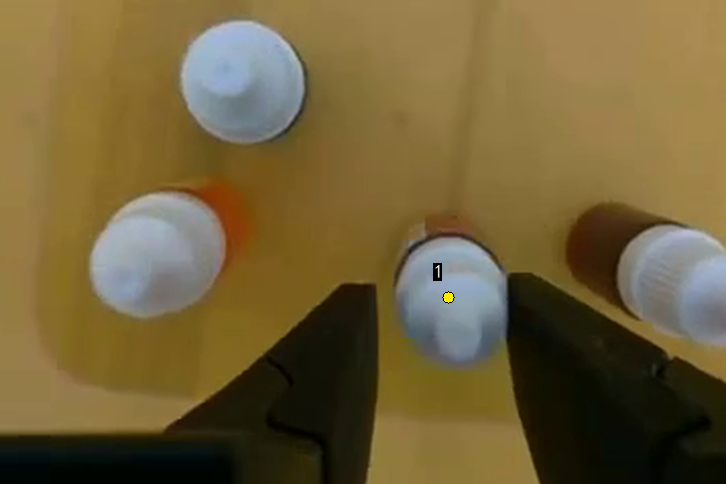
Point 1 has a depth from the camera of 9.6 centimetres.
